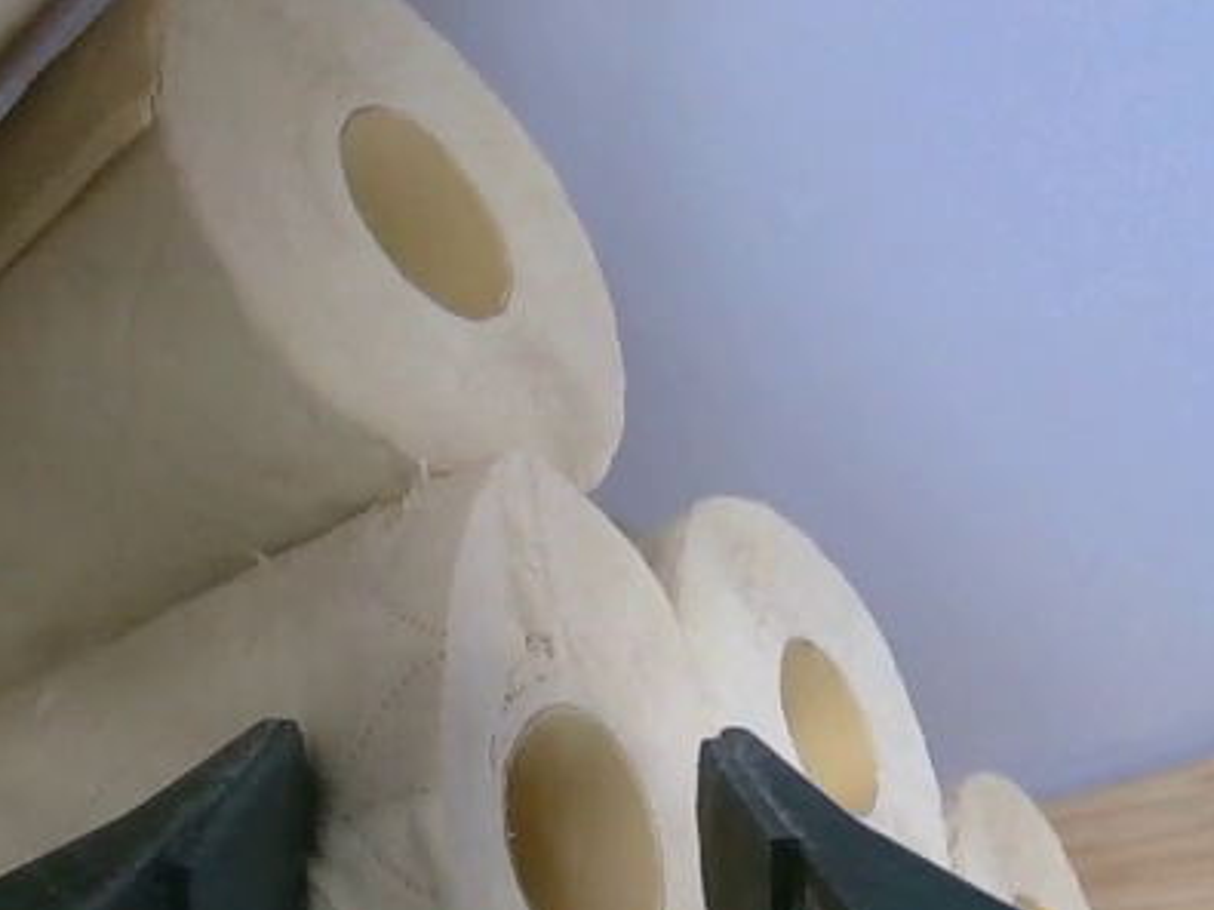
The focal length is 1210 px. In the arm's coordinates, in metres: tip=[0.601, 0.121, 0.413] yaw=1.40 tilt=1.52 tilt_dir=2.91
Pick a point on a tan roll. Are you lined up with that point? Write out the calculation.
Tan roll: at (437, 890)
Spot straight below the gripper: (520, 742)
Error right in the image: about -0.011 m
Error up in the image: about -0.022 m
Image right, in the arm's axes = (cos(yaw), sin(yaw)) = (cos(1.40), sin(1.40)) = (0.170, 0.985)
Image up, in the arm's axes = (-sin(yaw), cos(yaw)) = (-0.985, 0.170)
Move = error right * image right + error up * image up = -0.011 * (0.170, 0.985) + (-0.022) * (-0.985, 0.170) = (0.020, -0.015) m
Target = tip + move = (0.601, 0.121) + (0.020, -0.015) = (0.621, 0.106) m
Distance to move = sqrt(0.020^2 + (-0.015)^2) = 0.025 m
Lined up (within 0.02 m)? 0.025 >= 0.02, so no
